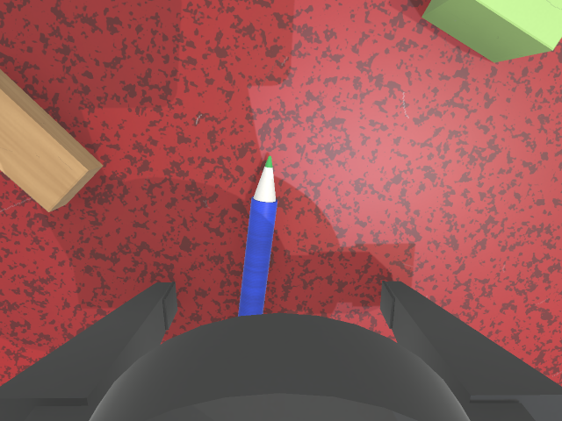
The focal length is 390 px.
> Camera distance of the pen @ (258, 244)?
5.7 inches
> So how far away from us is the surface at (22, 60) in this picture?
5.4 inches
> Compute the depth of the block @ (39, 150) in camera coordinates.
5.2 inches
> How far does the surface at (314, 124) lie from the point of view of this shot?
5.6 inches
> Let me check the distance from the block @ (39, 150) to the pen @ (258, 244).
3.2 inches
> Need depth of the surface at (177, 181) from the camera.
5.8 inches
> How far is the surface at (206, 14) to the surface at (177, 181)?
2.4 inches
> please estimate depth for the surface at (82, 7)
5.2 inches
